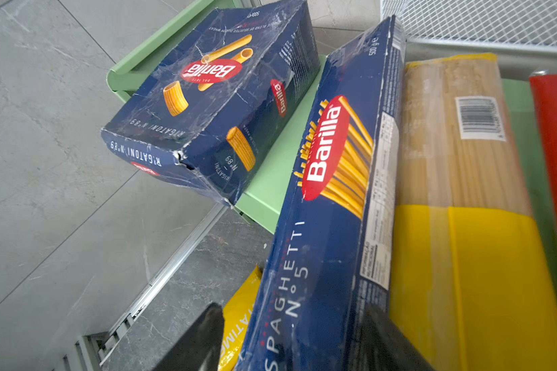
From where the fingers are now, what move reaches the yellow-ended bag at (466, 192)? Give all three directions. Answer in meters. A rough figure will do. Reply in plain English. Answer: Should be 0.10 metres right, 0.03 metres up and 0.05 metres forward.
How far in the gripper's pointing direction does the blue Barilla spaghetti box at (326, 178) lie beyond the fingertips in meters? A rough figure will do. Reply in plain English. Answer: Around 0.06 metres forward.
Should the TCP slide left or right to align with the blue Barilla spaghetti box at (326, 178)? Reply in plain English. Answer: For the blue Barilla spaghetti box at (326, 178), it's right.
In the tool frame, what's the up-or-down component of the offset to the blue Barilla spaghetti box at (326, 178) from the tool axis in meters? A rough figure will do. Reply in plain English. Answer: Just 0.03 metres up.
